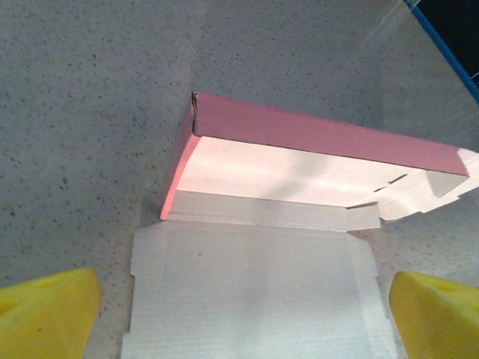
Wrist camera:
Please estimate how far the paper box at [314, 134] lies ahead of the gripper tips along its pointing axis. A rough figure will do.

9 cm

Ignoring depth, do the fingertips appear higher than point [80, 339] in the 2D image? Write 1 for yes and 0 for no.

1

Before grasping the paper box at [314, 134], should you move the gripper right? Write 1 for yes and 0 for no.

1

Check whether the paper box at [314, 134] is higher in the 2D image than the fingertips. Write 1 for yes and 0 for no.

1

